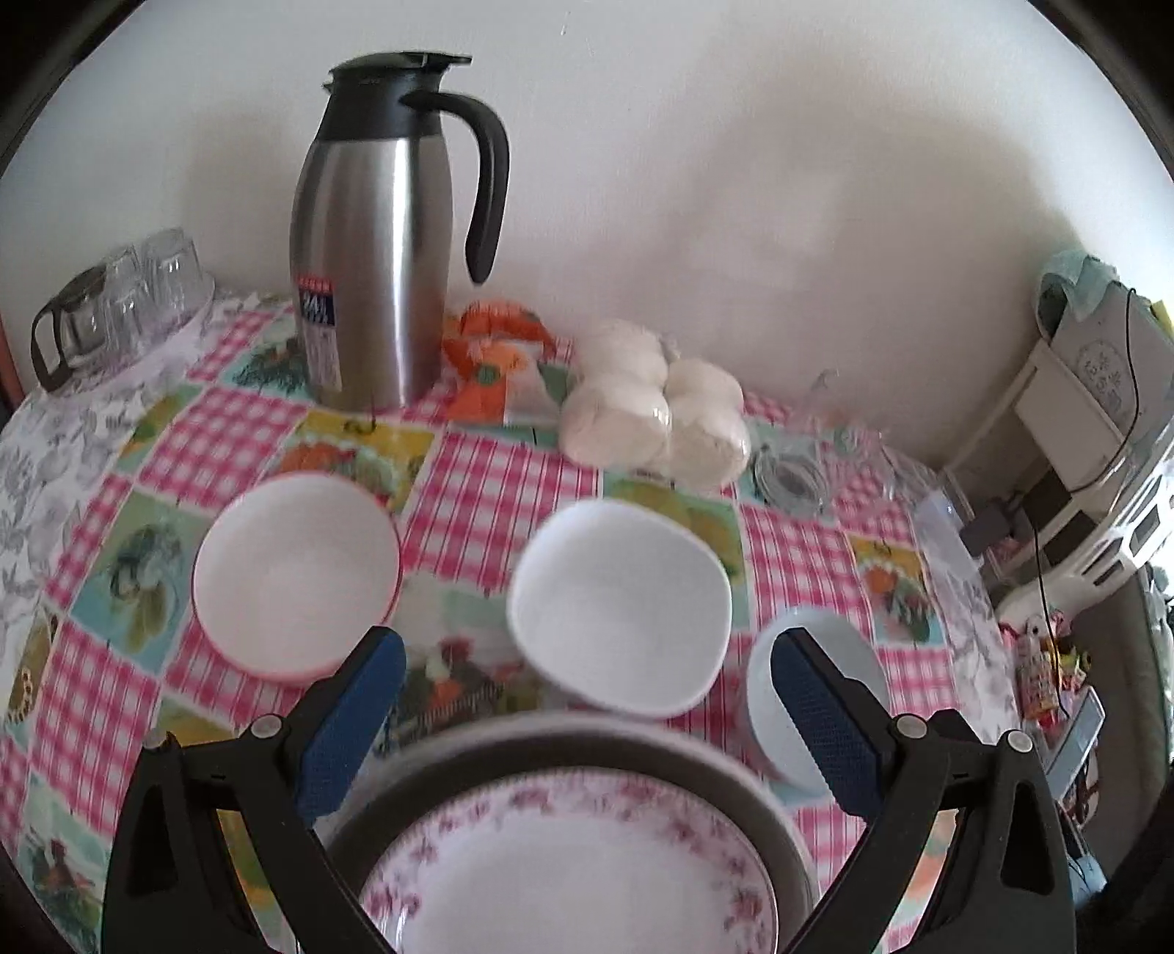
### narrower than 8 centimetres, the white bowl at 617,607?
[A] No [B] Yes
A

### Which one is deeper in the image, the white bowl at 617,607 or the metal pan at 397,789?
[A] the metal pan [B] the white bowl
B

